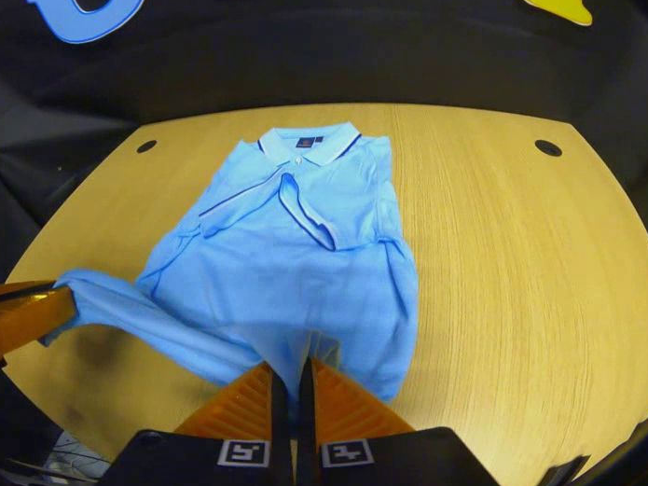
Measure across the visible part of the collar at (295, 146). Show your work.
Actual size: about 15.5 cm
Edges: (260, 149), (353, 142)
Apparent size = sqrt((353 - 260)^2 + (149 - 142)^2) = 93 px
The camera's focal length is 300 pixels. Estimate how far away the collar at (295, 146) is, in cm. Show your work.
Distance = focal length * actual size / apparent size = 300 * 15.5 / 93 = 50.0 cm
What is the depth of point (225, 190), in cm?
42.6
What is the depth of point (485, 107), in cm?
46.1
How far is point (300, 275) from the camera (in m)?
0.303
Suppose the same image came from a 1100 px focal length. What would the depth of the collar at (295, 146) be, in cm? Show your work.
Distance = focal length * actual size / apparent size = 1100 * 15.5 / 93 = 183.3 cm
